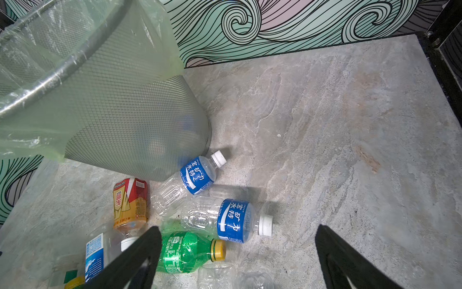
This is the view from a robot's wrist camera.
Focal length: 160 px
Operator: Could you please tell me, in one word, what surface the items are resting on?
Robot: Floor
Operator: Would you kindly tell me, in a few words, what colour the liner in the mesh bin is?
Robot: Pale, translucent green
Operator: Is the spot at (x=130, y=203) inside 43 centimeters of the manipulator's finger tips? Return JSON.
Robot: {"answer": true}
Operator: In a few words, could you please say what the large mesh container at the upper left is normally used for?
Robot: Holding rubbish
